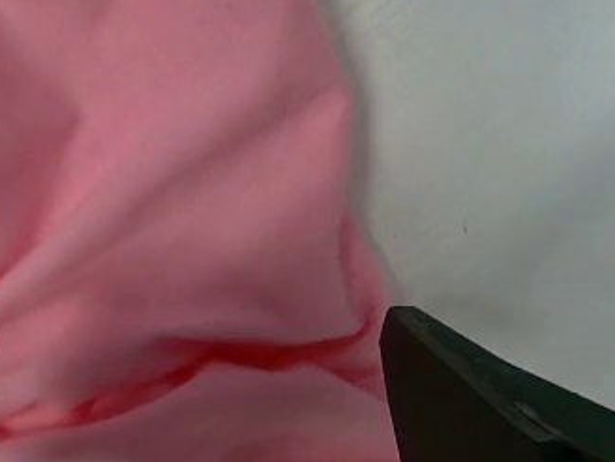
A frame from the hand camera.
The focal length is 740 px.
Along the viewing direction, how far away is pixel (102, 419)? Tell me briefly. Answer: I'd say 17.9 cm.
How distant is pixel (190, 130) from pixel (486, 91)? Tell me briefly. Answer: The distance is about 6.9 cm.
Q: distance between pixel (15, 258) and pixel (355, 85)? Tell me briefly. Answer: Close to 9.5 cm.
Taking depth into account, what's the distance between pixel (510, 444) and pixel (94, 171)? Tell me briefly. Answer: Approximately 12.2 cm.
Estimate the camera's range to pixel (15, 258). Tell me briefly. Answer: 17.9 cm.
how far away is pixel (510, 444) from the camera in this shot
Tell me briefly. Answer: Looks like 9.0 cm.
